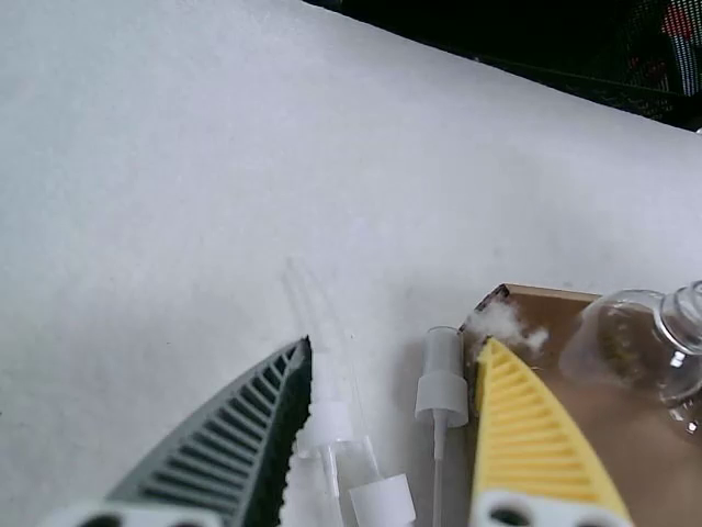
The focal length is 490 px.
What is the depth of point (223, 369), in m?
0.208
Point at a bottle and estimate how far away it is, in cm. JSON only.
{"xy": [634, 340], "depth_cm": 16.2}
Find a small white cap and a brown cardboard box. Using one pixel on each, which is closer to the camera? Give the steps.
Small white cap: pixel (442, 390), depth ≈ 19.9 cm
Brown cardboard box: pixel (652, 461), depth ≈ 22.8 cm
Comparison: 19.9 < 22.8
Answer: small white cap
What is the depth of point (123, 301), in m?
0.215
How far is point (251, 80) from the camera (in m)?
0.311
